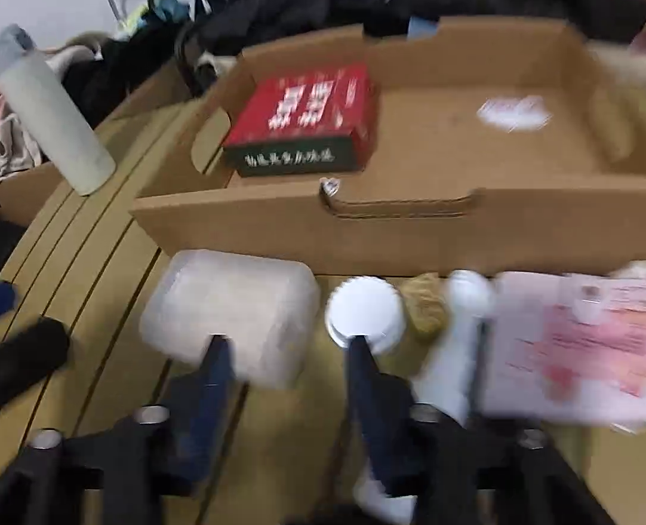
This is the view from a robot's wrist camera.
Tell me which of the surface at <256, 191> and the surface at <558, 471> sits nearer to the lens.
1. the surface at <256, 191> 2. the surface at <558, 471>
2.
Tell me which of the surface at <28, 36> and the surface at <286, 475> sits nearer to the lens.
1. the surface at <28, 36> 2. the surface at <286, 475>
2.
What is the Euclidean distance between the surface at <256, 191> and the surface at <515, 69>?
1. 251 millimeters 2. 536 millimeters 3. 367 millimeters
1.
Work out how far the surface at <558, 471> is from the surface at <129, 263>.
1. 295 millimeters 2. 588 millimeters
1.
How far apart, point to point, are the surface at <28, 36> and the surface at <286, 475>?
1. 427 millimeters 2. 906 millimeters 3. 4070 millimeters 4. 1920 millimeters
1.
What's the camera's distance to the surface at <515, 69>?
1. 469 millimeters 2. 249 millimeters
2.
